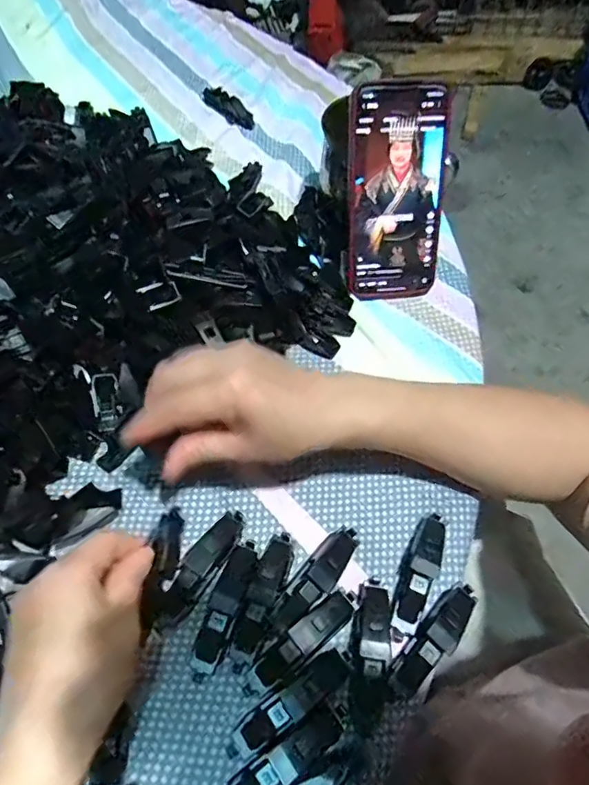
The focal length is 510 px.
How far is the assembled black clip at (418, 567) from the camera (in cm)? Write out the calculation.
Opposite edges: (440, 518), (393, 627)
Real span across the view: about 7.5 cm
Span in the image = sqrt((440 - 393)^2 + (627 - 518)^2) = 119 px
Depth = focal length * real span / span in the image = 510 * 7.5 / 119 = 32.1 cm
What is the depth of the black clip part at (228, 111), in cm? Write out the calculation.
Opposite edges: (205, 88), (254, 127)
Real span across the view: about 6.8 cm
Span in the image = sqrt((254 - 205)^2 + (127 - 88)^2) = 63 px
Depth = focal length * real span / span in the image = 510 * 6.8 / 63 = 55.0 cm
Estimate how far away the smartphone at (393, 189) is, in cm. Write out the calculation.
Opposite edges: (401, 78), (394, 299)
Real span across the view: about 17.6 cm
Span in the image = sqrt((401 - 394)^2 + (299 - 78)^2) = 221 px
Depth = focal length * real span / span in the image = 510 * 17.6 / 221 = 40.6 cm
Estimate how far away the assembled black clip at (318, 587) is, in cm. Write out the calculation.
Opposite edges: (355, 531), (273, 632)
Real span across the view: about 8.1 cm
Span in the image = sqrt((355 - 273)^2 + (632 - 531)^2) = 130 px
Depth = focal length * real span / span in the image = 510 * 8.1 / 130 = 31.8 cm
